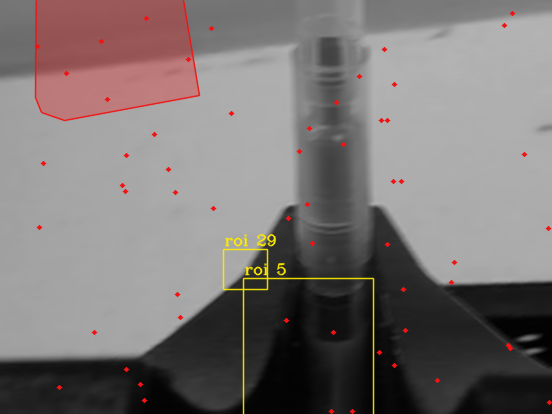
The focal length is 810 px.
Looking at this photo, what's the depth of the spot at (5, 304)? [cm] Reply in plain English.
From the lens, the spot at (5, 304) is about 60.9 centimetres away.
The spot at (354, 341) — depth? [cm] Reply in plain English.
Along the camera's viewing axis, the spot at (354, 341) is 11.5 centimetres out.
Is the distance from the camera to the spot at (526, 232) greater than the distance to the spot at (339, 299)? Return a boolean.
true
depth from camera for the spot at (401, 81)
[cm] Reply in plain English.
The scene depth at the spot at (401, 81) is 59.0 centimetres.
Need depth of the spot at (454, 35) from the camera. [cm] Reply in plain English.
The distance between the lens and the spot at (454, 35) is 59.9 centimetres.
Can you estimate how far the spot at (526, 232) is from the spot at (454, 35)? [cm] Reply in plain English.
The segment joining the spot at (454, 35) and the spot at (526, 232) has a length of 18.9 centimetres.
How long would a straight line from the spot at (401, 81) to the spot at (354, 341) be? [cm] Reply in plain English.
Going straight from the spot at (401, 81) to the spot at (354, 341) covers 49.5 centimetres.
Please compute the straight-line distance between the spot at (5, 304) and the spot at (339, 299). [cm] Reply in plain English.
The spot at (5, 304) and the spot at (339, 299) sit about 53.8 centimetres from each other.
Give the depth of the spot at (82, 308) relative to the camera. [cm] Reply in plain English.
From where the picture was taken, the spot at (82, 308) is about 57.9 centimetres away.
